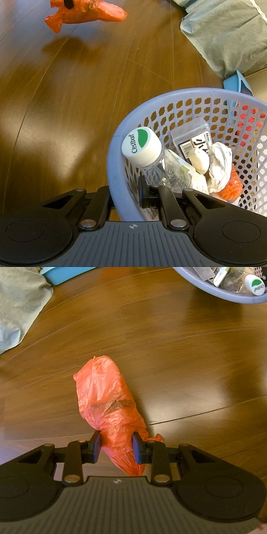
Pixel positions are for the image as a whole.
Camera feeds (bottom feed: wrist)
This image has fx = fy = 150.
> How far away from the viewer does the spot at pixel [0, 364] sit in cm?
39.2 cm
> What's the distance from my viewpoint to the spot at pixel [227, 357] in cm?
21.4 cm
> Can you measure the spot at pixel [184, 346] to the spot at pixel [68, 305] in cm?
34.9 cm
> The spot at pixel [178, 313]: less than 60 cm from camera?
Yep
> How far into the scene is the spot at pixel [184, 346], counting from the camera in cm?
23.7 cm
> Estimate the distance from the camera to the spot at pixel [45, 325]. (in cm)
36.2 cm
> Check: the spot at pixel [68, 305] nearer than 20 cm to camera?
Nope
